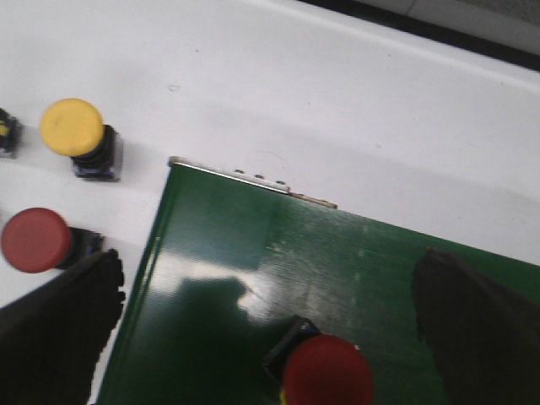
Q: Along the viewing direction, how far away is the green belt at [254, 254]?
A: 25.6 centimeters
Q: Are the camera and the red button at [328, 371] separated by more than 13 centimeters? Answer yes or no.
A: yes
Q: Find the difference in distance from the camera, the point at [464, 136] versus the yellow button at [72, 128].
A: 11.4 centimeters
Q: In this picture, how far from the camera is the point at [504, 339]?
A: 7.7 centimeters
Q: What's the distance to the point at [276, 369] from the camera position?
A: 22.4 centimeters
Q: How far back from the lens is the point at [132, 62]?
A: 35.1 centimeters
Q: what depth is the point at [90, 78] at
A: 34.3 centimeters
